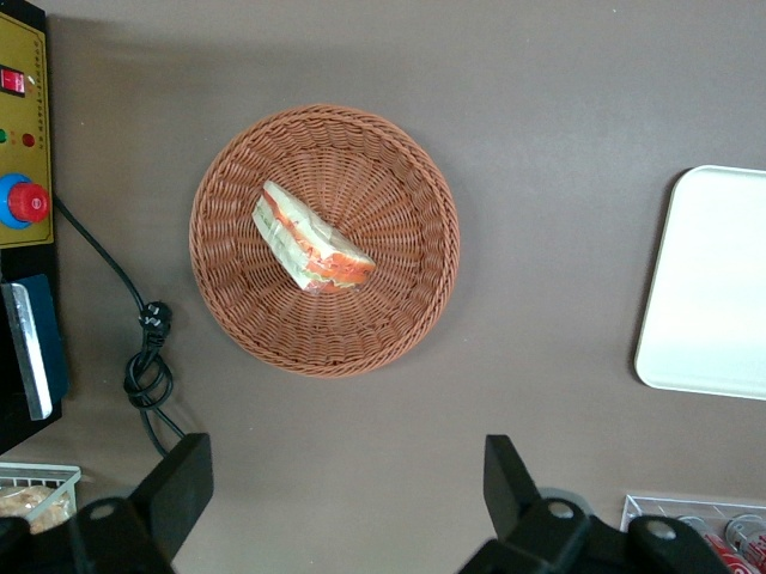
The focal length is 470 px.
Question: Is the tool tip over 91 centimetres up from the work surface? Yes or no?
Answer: no

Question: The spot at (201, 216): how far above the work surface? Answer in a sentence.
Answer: Its height is 5.6 centimetres.

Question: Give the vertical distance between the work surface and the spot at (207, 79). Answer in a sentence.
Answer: It's 0.0 centimetres up.

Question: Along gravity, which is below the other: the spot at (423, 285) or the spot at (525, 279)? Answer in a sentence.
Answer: It's the spot at (525, 279).

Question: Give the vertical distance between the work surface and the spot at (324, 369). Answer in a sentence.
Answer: It's 5.7 centimetres up.

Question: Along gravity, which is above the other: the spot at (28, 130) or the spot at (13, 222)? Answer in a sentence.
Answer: The spot at (13, 222) is higher.

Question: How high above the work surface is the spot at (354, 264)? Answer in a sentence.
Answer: Its height is 9.8 centimetres.

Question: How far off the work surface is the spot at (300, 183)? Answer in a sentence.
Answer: It's 1.5 centimetres up.

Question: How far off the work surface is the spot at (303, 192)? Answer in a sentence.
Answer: Its height is 1.6 centimetres.

